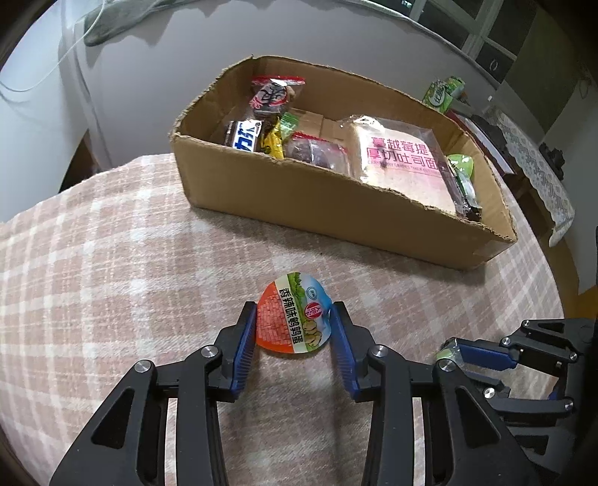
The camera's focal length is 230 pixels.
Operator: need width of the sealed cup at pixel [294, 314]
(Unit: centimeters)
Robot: 3.7
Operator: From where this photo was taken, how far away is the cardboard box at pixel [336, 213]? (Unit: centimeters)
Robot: 13.0
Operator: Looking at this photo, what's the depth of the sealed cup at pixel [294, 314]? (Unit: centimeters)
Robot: 10.6
